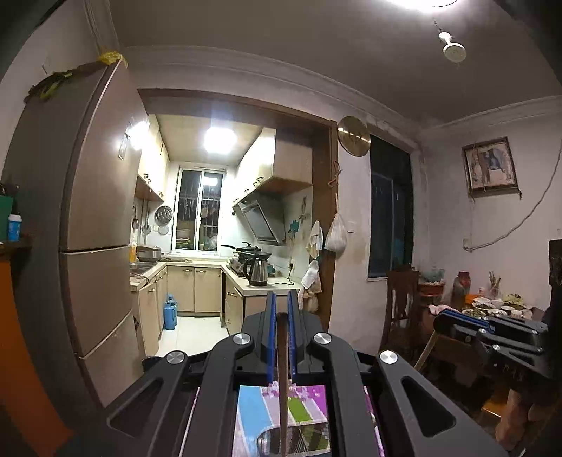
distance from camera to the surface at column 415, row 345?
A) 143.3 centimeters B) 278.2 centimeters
A
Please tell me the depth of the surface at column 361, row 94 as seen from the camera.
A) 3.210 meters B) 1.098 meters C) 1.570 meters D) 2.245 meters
C
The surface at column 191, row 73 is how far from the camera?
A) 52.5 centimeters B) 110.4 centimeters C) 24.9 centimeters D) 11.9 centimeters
B
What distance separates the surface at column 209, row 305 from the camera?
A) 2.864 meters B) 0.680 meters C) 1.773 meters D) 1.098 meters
A
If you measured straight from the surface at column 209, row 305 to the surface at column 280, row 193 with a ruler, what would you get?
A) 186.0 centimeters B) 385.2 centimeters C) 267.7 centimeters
A
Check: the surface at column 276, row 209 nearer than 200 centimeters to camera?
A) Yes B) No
B
